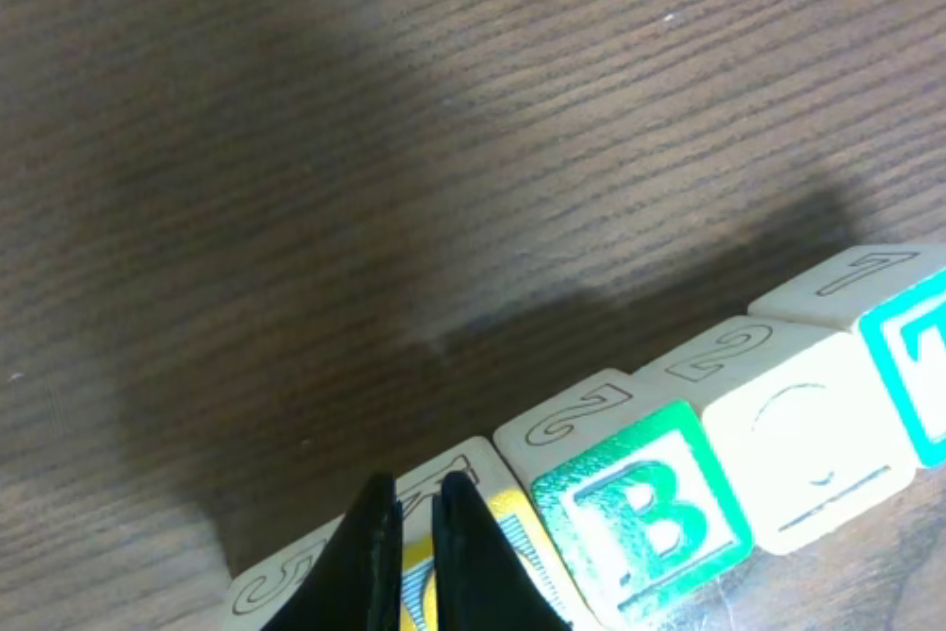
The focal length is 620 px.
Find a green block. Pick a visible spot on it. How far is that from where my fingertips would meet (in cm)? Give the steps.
Where the fingertips would meet: at (406, 509), depth ≈ 9.5 cm
Green block: at (641, 514), depth ≈ 10.0 cm
Forward = object depth − fingertip depth = 10.0 − 9.5 = 0.5 cm
Right of the fingertips ≈ 3.8 cm
Down from the fingertips ≈ 0.3 cm
Total distance = √(forward² + right² + down²) = √(0.5² + 3.8² + 0.3²) = 3.8 cm
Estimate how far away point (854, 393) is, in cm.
10.2
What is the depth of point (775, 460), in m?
0.10
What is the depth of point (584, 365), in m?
0.13
